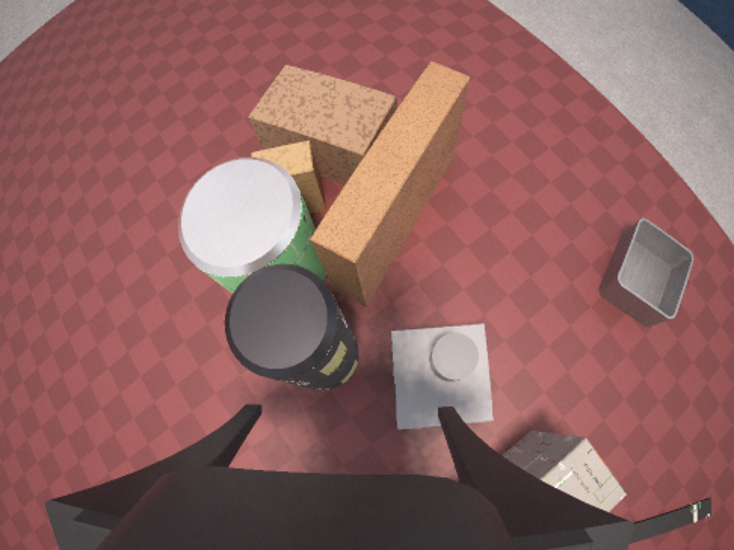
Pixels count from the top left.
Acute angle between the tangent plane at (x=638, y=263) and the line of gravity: 90 degrees
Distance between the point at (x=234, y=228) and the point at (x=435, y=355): 14.4 cm
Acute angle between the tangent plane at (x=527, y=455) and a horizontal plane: 90 degrees
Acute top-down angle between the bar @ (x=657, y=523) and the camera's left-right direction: 5 degrees
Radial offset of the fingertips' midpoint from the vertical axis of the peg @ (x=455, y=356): 6.6 cm
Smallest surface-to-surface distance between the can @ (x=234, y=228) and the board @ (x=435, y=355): 6.1 cm
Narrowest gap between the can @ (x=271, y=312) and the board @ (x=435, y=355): 2.4 cm
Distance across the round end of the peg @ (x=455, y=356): 3.0 cm
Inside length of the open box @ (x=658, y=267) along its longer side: 6.1 cm
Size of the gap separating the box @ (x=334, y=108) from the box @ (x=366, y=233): 1.7 cm
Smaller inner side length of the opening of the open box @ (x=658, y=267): 5.4 cm
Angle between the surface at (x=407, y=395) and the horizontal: 0 degrees
